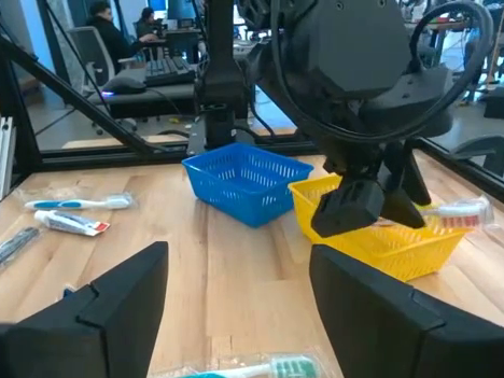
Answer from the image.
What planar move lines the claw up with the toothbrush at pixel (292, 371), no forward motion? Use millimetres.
45 mm to the right; 148 mm down
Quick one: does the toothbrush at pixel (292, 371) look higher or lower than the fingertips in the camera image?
lower
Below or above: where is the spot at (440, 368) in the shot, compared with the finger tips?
below
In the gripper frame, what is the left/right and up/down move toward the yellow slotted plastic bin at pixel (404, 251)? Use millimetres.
150 mm to the right; 91 mm down
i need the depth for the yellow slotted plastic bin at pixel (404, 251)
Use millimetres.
294 mm
